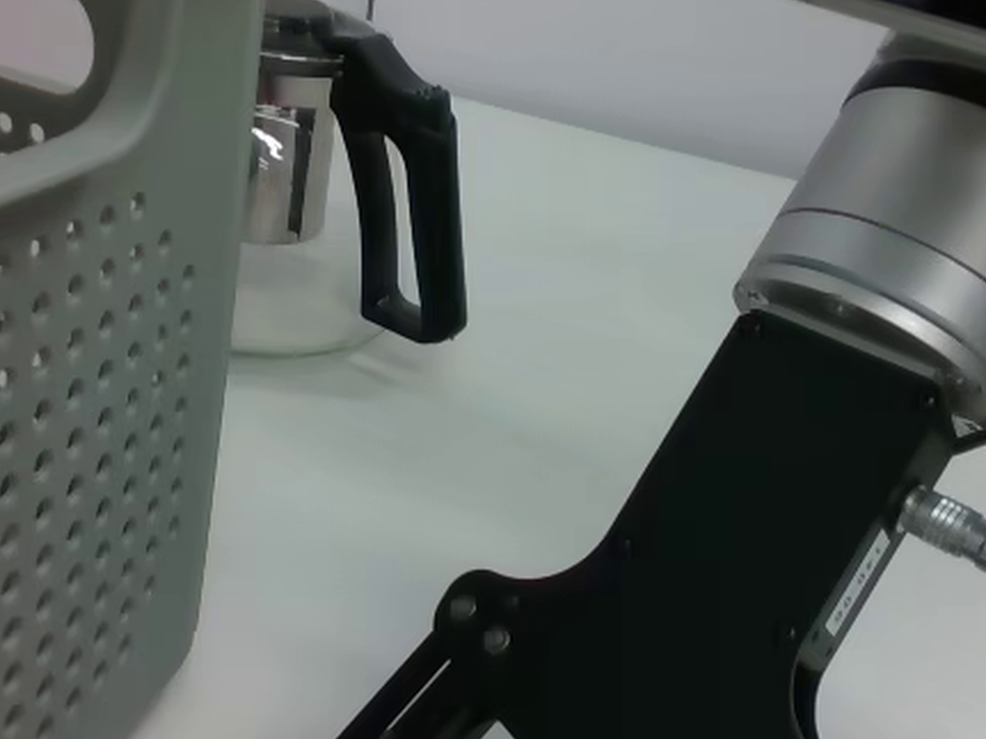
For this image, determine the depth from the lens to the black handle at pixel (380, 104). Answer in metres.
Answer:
0.476
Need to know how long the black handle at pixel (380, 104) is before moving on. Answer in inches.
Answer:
4.3
